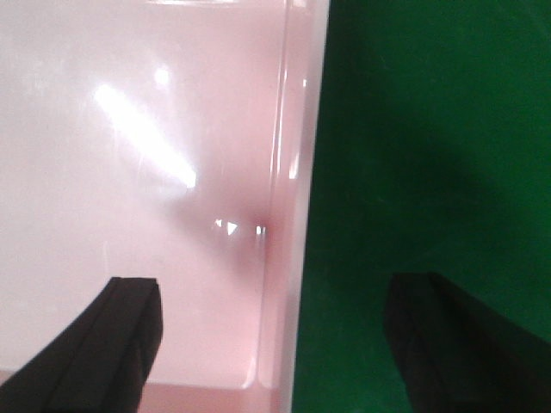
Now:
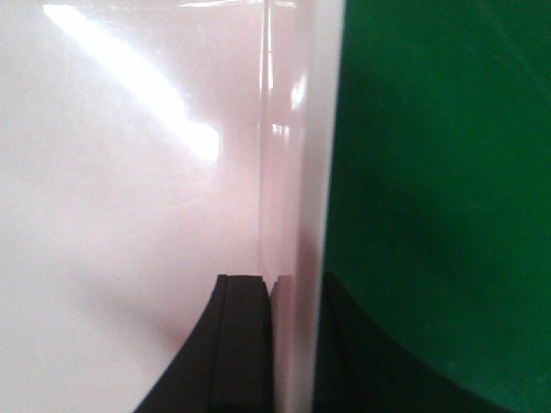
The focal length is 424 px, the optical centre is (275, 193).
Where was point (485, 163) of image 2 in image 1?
[491, 149]
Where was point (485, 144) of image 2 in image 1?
[495, 124]
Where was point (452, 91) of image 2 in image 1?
[458, 57]
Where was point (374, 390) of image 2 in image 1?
on the gripper
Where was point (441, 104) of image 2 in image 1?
[443, 73]
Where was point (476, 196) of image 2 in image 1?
[477, 188]
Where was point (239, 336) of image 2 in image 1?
on the gripper
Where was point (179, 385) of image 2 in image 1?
on the gripper
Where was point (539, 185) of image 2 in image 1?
out of view
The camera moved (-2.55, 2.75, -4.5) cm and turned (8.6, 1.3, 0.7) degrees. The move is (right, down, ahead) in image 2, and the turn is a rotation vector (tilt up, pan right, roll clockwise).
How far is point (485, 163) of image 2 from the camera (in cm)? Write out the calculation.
In image 1: (491, 149)
Lens distortion: small
Without the rotation = (491, 149) rotated by (-8.6, -1.3, -0.7) degrees = (478, 210)
Parallax in y = 210 - 163 = 47 px
Pixels from centre = 210 - 193 = 17 px
Depth = (focal length · move down - pixels from centre · move ahead) / parallax = (424 · 2.75 - 17 · (-4.5)) / 47 = (1166 - (-76.5)) / 47 = 1242.5 / 47 = 26.4 cm
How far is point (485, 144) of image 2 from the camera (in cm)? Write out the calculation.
In image 1: (495, 124)
Lens distortion: small
Without the rotation = (495, 124) rotated by (-8.6, -1.3, -0.7) degrees = (480, 186)
Parallax in y = 186 - 144 = 42 px
Pixels from centre = 186 - 193 = -7 px
Depth = (focal length · move down - pixels from centre · move ahead) / parallax = (424 · 2.75 - (-7) · (-4.5)) / 42 = (1166 - 31.5) / 42 = 1134.5 / 42 = 27.0 cm
